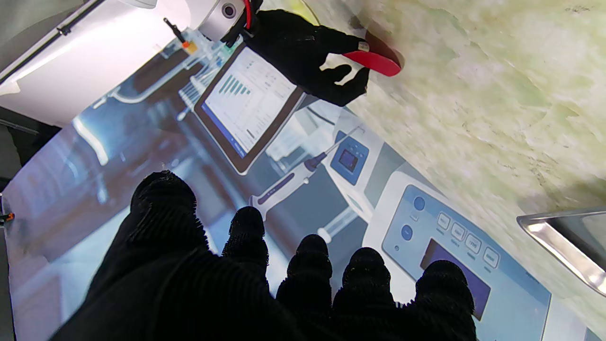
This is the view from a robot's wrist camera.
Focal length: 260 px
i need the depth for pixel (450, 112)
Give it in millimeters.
306
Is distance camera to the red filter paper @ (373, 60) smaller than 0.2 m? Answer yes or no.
No.
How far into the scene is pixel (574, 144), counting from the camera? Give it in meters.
0.20
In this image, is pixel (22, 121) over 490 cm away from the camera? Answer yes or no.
No.
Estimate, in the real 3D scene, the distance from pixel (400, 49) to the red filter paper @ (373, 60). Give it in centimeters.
3
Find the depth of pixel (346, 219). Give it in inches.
25
